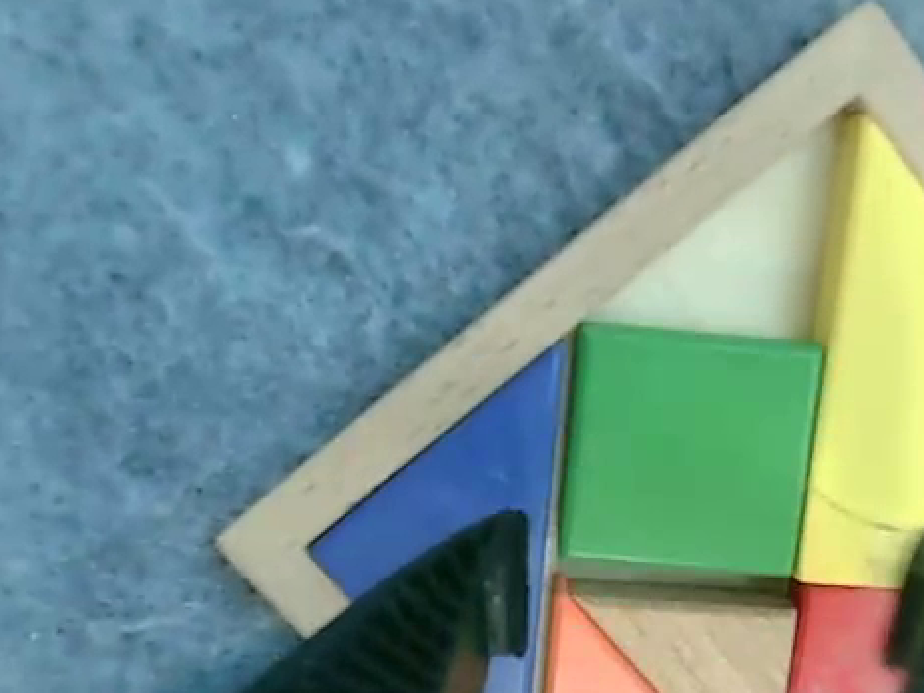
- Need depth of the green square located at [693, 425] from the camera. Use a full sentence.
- The green square located at [693, 425] has a depth from the camera of 0.130 m.
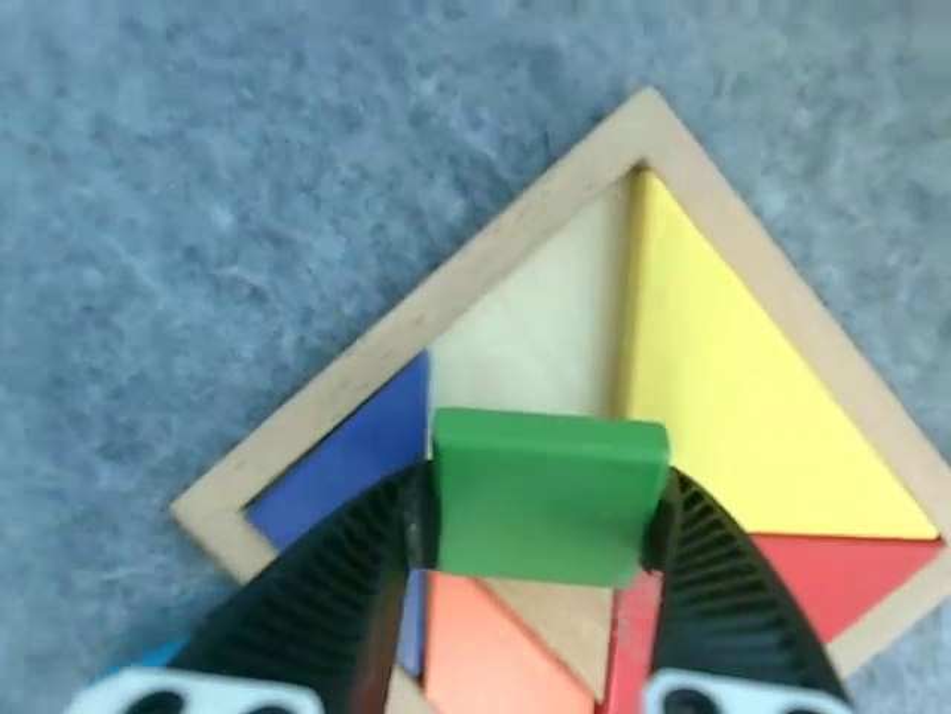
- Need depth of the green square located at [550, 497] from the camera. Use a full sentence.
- The green square located at [550, 497] has a depth from the camera of 0.108 m.
